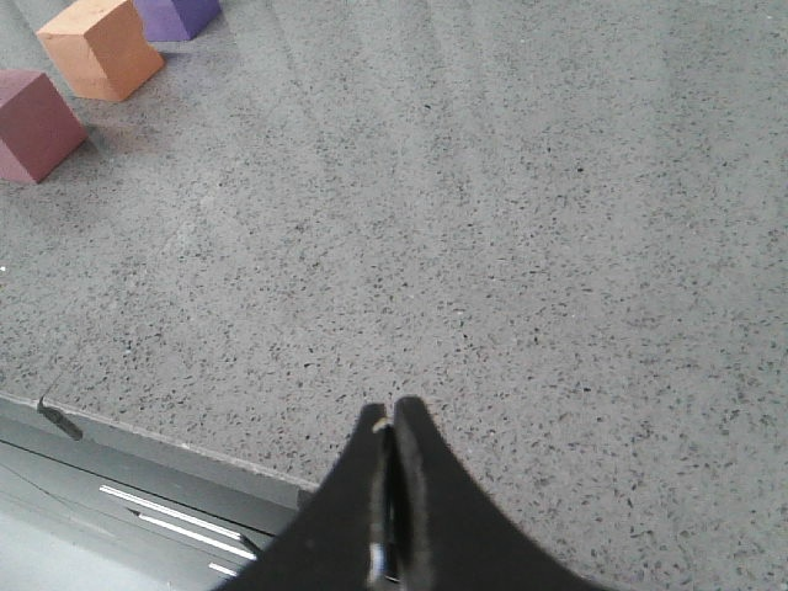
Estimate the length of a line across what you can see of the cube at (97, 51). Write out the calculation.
Real span ≈ 8.4 cm
Edge pixels: (62, 75), (142, 22)
Apparent span = √((142 - 62)² + (75 - 22)²) = 96 px
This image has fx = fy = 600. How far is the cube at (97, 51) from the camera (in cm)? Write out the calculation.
Distance = focal length · real span / apparent span = 600 · 8.4 / 96 = 52.5 cm
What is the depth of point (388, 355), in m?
0.294
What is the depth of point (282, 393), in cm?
29.2
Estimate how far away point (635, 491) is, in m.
0.229
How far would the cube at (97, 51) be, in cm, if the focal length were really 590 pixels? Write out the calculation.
Distance = focal length · real span / apparent span = 590 · 8.4 / 96 = 51.6 cm
